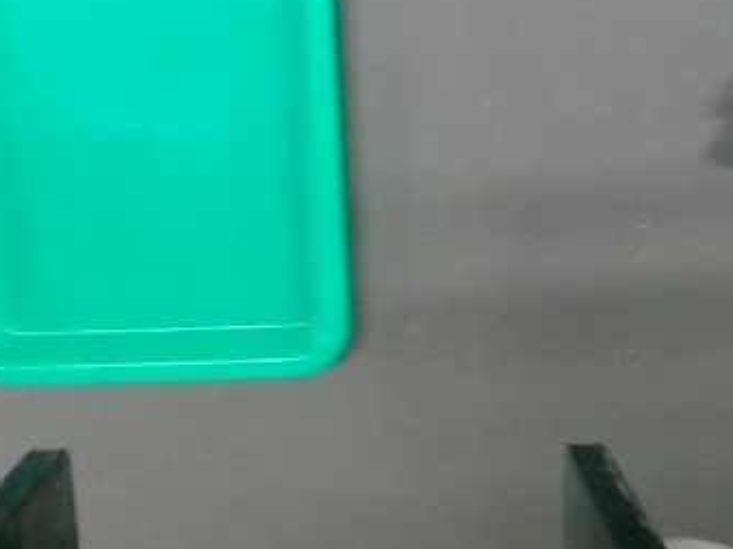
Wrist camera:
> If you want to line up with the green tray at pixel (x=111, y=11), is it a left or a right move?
left
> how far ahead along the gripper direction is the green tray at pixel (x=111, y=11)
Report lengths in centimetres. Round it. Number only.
37
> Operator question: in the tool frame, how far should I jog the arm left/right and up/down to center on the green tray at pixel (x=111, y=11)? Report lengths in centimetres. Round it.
left: 16; up: 14
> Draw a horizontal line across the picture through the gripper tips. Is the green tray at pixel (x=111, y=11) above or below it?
above
